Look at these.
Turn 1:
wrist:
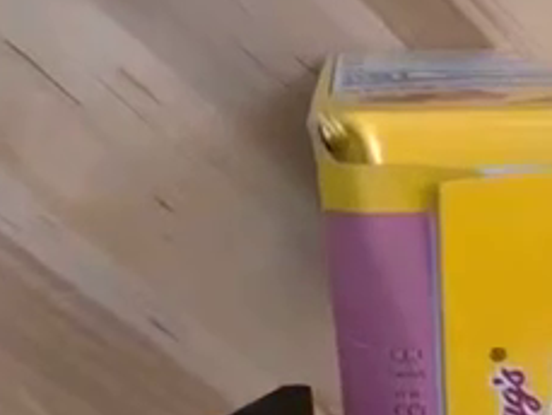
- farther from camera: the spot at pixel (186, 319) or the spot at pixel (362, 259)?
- The spot at pixel (186, 319) is further.
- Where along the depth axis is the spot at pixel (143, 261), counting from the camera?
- That's 215 mm.
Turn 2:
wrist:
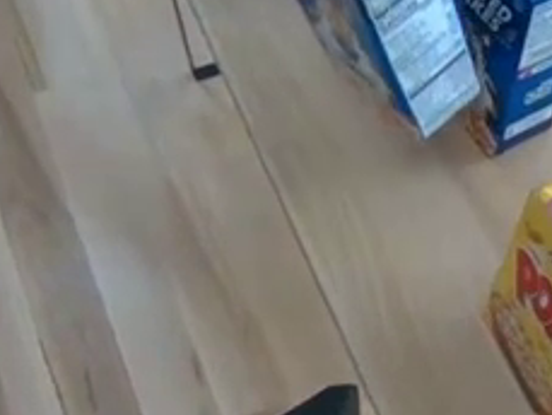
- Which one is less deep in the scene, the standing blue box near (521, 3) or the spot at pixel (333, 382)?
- Looks like the standing blue box near (521, 3).
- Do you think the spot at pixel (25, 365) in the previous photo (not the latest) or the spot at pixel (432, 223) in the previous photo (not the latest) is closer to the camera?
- I'd say the spot at pixel (432, 223) in the previous photo (not the latest).
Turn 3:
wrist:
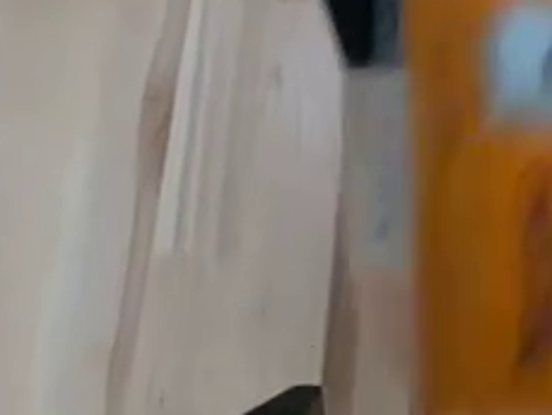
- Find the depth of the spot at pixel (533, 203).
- It's 65 mm away.
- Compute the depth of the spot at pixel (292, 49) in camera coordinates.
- Around 450 mm.
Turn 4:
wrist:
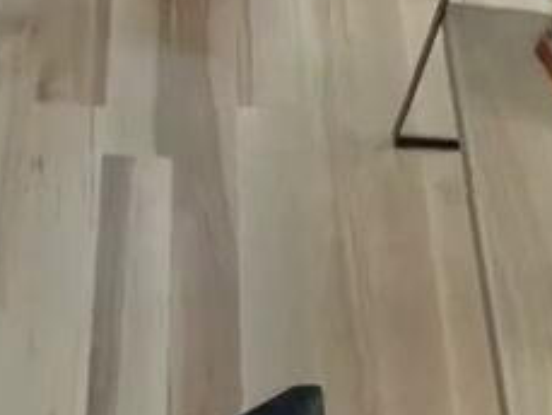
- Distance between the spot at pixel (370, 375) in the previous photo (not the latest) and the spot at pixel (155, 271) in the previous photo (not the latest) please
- It comes to 117 mm.
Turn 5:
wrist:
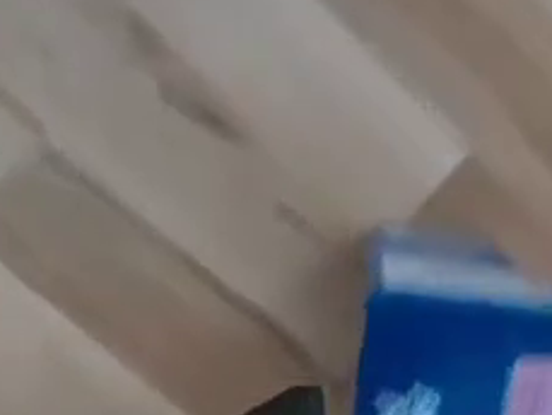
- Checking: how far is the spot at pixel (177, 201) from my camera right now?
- Its depth is about 274 mm.
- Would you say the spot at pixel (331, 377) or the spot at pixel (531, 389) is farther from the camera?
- I think the spot at pixel (331, 377).
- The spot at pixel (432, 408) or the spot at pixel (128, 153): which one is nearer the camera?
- It looks like the spot at pixel (432, 408) is nearer.
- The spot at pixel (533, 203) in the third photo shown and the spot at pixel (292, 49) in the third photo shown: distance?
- 394 mm or so.
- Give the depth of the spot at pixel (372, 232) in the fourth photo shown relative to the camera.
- I'd say 566 mm.
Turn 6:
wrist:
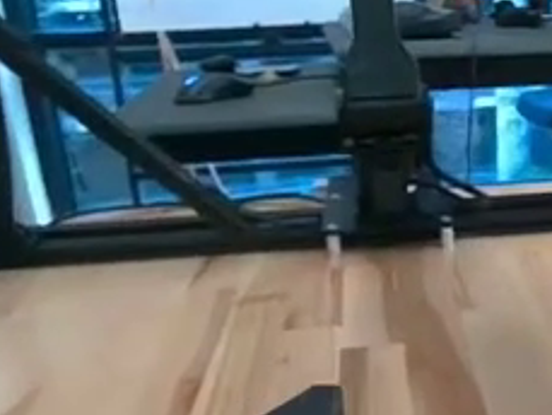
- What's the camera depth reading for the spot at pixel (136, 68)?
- 3445 mm, roughly.
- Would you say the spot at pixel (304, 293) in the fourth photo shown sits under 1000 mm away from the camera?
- Yes
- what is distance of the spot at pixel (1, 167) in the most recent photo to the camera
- 775 mm or so.
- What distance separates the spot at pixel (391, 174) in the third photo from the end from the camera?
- It's roughly 592 mm from the lens.
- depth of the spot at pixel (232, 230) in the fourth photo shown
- Somewhere near 558 mm.
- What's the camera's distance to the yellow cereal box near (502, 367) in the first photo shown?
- Approximately 79 mm.
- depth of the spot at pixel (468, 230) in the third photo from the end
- 573 mm, roughly.
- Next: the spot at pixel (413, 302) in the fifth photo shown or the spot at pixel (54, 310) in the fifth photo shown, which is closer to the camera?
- The spot at pixel (413, 302) in the fifth photo shown is in front.
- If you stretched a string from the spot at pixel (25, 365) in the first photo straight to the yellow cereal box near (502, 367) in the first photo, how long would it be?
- Looks like 171 mm.
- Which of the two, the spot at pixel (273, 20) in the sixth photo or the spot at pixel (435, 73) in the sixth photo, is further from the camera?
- The spot at pixel (273, 20) in the sixth photo, it's more distant.
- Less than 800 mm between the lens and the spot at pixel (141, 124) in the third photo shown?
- Yes
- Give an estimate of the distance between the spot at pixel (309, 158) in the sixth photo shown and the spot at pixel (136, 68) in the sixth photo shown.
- It's about 2427 mm.
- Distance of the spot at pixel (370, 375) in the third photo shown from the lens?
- Around 388 mm.
